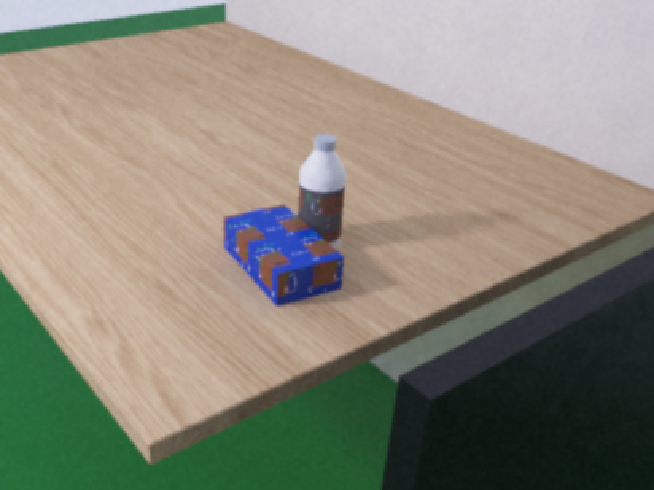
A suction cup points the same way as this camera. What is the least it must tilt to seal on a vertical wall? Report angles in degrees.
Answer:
30 deg.
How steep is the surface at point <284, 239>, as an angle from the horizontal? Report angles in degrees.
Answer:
0 deg.
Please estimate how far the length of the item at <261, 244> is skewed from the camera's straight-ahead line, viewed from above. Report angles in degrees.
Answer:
33 deg.
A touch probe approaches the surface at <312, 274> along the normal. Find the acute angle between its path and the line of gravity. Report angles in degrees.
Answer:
89 deg.
